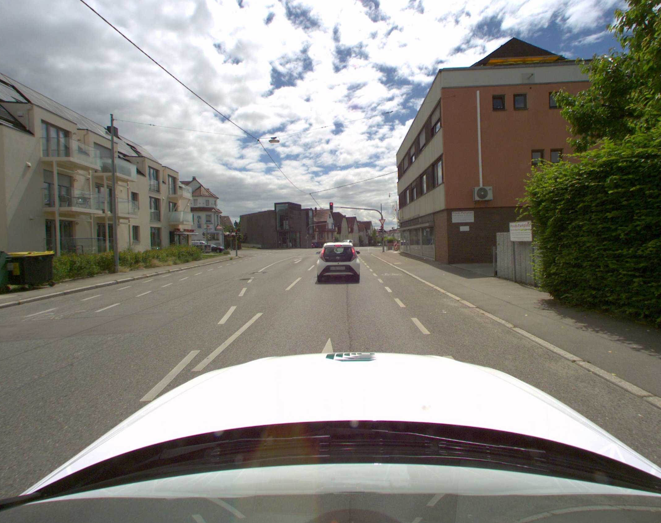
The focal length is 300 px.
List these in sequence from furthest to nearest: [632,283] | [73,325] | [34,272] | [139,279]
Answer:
[139,279]
[34,272]
[73,325]
[632,283]

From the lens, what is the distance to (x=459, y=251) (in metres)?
15.9

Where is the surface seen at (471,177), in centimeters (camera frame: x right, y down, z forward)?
(763, -445, 1543)

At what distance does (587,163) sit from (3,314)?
44.4 ft

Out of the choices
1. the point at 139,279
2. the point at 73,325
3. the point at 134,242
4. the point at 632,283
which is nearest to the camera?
the point at 632,283

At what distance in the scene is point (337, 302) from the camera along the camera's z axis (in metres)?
7.48

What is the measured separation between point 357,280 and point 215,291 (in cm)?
481

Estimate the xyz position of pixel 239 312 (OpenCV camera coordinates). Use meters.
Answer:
(-2.01, 1.09, 6.89)

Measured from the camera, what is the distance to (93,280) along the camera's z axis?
44.8ft

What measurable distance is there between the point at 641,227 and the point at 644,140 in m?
1.26

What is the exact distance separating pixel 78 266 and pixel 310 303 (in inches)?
501

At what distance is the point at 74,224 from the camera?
766 inches

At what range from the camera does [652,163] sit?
3.83 meters

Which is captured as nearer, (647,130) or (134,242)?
(647,130)

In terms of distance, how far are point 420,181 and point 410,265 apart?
7.86 metres

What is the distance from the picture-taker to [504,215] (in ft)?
51.0

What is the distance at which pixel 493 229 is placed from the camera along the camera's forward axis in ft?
51.3

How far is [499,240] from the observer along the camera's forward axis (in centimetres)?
1046

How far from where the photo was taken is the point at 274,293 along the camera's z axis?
29.7 feet

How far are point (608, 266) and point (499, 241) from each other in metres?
6.03

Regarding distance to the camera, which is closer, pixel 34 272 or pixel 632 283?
pixel 632 283

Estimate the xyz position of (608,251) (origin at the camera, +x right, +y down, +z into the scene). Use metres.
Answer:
(4.57, -0.17, 4.66)
